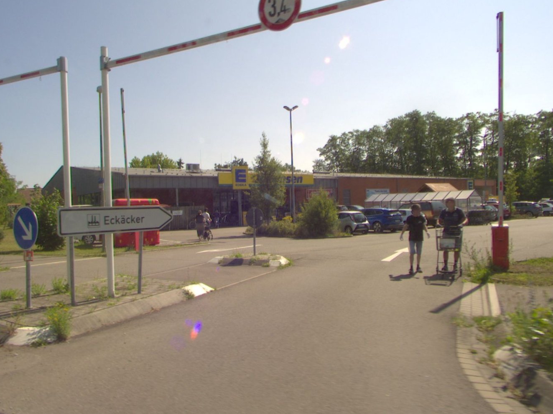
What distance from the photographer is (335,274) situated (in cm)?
995

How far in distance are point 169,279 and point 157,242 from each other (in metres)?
12.2

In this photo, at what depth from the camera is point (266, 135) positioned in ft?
96.3

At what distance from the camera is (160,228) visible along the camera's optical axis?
6.96 m

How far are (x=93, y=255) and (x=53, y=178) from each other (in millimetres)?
50583

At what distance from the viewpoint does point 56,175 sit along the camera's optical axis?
181ft

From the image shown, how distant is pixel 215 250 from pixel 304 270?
21.2 ft

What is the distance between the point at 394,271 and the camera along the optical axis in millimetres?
10584

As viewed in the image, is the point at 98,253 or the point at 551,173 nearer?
the point at 98,253

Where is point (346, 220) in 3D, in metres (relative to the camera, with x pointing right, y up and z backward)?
(4.39, -0.84, -26.40)

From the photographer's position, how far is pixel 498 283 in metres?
8.98

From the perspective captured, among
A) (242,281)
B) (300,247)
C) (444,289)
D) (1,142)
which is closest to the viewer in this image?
(444,289)

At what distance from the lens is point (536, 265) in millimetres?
11034

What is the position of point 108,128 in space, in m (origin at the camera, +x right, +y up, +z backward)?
(-2.70, 1.21, -6.38)

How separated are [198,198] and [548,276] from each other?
36007mm

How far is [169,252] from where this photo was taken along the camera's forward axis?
15.5 metres

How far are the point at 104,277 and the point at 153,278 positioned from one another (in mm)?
1096

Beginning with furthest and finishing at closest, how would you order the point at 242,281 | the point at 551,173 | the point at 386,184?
the point at 551,173 → the point at 386,184 → the point at 242,281

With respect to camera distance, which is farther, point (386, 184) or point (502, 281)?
point (386, 184)

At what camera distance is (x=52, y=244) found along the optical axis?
54.0 feet

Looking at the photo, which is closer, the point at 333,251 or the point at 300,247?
the point at 333,251

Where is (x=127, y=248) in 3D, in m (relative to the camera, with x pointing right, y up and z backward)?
(-6.36, -1.73, -17.12)

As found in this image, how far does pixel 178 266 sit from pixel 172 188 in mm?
30712
